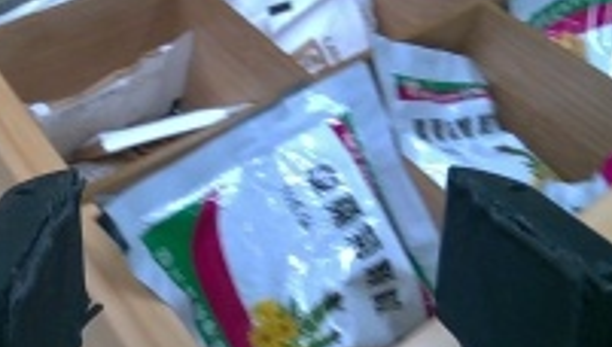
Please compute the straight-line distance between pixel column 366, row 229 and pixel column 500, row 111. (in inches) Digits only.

3.4

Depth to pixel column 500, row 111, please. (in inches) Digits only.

9.0

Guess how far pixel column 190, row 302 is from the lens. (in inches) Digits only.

5.8

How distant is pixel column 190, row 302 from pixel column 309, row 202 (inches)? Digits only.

1.5

